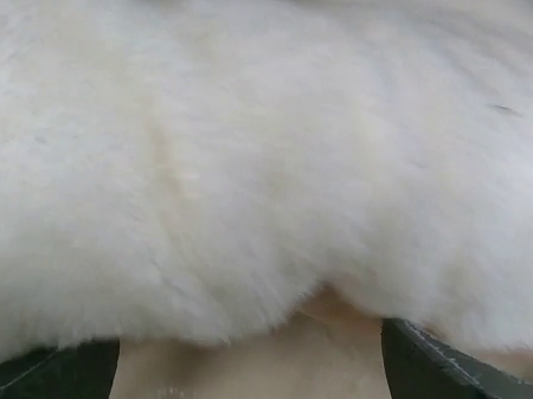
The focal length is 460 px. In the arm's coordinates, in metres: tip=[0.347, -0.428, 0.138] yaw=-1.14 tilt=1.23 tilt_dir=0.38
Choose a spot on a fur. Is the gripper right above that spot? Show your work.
Fur: at (244, 141)
Spot straight below the gripper: (248, 327)
Error right in the image ≈ -0.007 m
Error up in the image ≈ 0.028 m
Image right, in the arm's axes = (cos(yaw), sin(yaw)) = (cos(-1.14), sin(-1.14)) = (0.418, -0.909)
Image up, in the arm's axes = (-sin(yaw), cos(yaw)) = (0.909, 0.418)
Move = error right × image right + error up × image up = -0.007 × (0.418, -0.909) + 0.028 × (0.909, 0.418) = (0.023, 0.018) m
New position = tip + move = (0.347, -0.428) + (0.023, 0.018) = (0.370, -0.410) m
Distance to move = √(0.023² + 0.018²) = 0.029 m
Lined up (within 0.02 m)? 0.029 ≥ 0.02, so no
